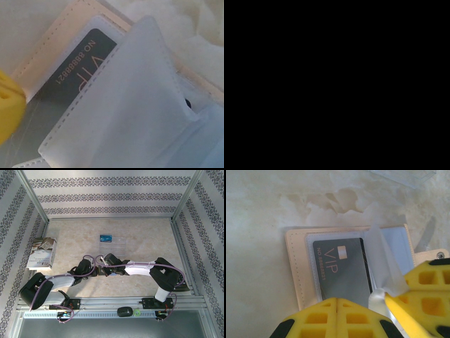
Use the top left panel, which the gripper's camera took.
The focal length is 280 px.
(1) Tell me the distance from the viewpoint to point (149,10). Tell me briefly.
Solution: Relative to the camera, point (149,10) sits at a depth of 13.4 cm.
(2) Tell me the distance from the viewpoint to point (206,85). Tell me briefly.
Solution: Relative to the camera, point (206,85) sits at a depth of 12.7 cm.
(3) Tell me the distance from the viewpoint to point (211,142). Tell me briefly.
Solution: Relative to the camera, point (211,142) sits at a depth of 11.8 cm.
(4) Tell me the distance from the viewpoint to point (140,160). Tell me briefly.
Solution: Relative to the camera, point (140,160) sits at a depth of 11.4 cm.
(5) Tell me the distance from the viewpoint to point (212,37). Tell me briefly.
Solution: Relative to the camera, point (212,37) sits at a depth of 13.0 cm.
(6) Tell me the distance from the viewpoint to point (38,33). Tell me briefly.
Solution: Relative to the camera, point (38,33) sits at a depth of 13.8 cm.
